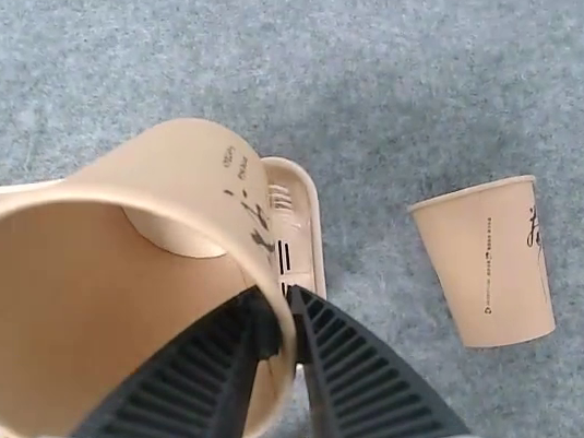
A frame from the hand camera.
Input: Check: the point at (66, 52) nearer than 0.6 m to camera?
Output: Yes.
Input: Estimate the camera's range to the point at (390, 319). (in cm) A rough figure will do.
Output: 32 cm.
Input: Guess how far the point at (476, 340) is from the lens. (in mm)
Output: 267 mm.
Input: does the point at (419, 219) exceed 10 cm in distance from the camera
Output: Yes.
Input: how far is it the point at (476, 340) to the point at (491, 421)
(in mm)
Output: 68 mm.
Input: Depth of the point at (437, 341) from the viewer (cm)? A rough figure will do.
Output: 31 cm.
